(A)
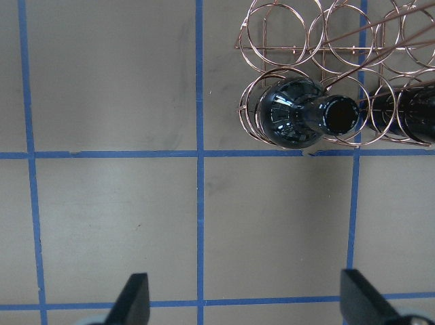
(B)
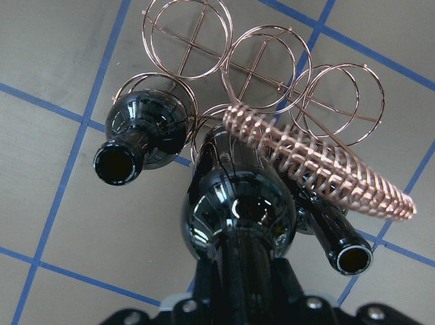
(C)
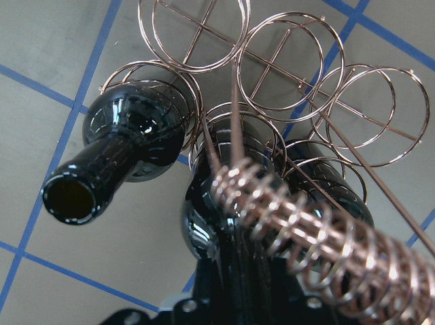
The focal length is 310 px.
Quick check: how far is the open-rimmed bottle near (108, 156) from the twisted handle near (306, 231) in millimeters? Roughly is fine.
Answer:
100 mm
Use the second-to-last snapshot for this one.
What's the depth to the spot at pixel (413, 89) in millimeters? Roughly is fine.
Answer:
436 mm
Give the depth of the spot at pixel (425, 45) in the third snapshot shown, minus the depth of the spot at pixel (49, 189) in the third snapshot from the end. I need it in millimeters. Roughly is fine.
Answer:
-112 mm
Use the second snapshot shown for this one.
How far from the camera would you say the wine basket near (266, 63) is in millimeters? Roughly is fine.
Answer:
418 mm
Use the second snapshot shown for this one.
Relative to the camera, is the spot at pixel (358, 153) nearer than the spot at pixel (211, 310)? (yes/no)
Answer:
No
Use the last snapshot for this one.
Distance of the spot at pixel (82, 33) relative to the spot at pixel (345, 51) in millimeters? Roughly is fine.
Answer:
295 mm
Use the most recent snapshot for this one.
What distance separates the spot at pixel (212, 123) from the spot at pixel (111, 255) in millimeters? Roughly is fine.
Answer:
260 mm
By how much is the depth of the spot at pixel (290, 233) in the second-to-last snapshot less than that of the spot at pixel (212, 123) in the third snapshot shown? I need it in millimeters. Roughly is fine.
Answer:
143 mm
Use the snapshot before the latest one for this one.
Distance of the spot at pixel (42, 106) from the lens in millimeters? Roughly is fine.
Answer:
420 mm
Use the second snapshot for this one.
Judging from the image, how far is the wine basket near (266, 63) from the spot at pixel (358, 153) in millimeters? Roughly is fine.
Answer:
186 mm
